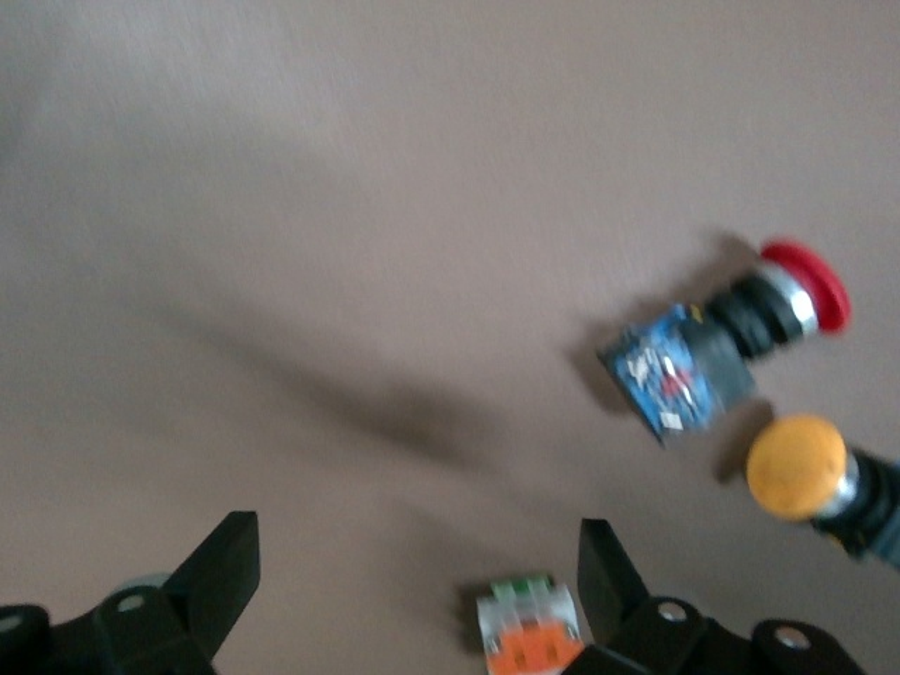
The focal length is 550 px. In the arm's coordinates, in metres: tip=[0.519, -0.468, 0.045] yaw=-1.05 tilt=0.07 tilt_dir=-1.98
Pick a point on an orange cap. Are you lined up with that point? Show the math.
Orange cap: pixel (796, 470)
Spot straight below the gripper: (423, 482)
Offset right in the image ≈ 0.135 m
Offset up in the image ≈ 0.009 m
Image right, in the arm's axes = (cos(yaw), sin(yaw)) = (cos(-1.05), sin(-1.05)) = (0.498, -0.867)
Image up, in the arm's axes = (-sin(yaw), cos(yaw)) = (0.867, 0.498)
Move = offset right × image right + offset up × image up = 0.135 × (0.498, -0.867) + 0.009 × (0.867, 0.498) = (0.075, -0.113) m
New position = tip + move = (0.519, -0.468) + (0.075, -0.113) = (0.594, -0.581) m
Distance to move = √(0.075² + (-0.113)²) = 0.136 m
Lined up (within 0.02 m)? 0.136 ≥ 0.02, so no
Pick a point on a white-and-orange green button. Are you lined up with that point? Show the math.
White-and-orange green button: pixel (530, 633)
Spot straight below the gripper: (423, 482)
Offset right in the image ≈ 0.038 m
Offset up in the image ≈ -0.050 m
Image right, in the arm's axes = (cos(yaw), sin(yaw)) = (cos(-1.05), sin(-1.05)) = (0.498, -0.867)
Image up, in the arm's axes = (-sin(yaw), cos(yaw)) = (0.867, 0.498)
Move = offset right × image right + offset up × image up = 0.038 × (0.498, -0.867) + (-0.050) × (0.867, 0.498) = (-0.024, -0.058) m
New position = tip + move = (0.519, -0.468) + (-0.024, -0.058) = (0.495, -0.526) m
Distance to move = √((-0.024)² + (-0.058)²) = 0.063 m
Lined up (within 0.02 m)? 0.063 ≥ 0.02, so no
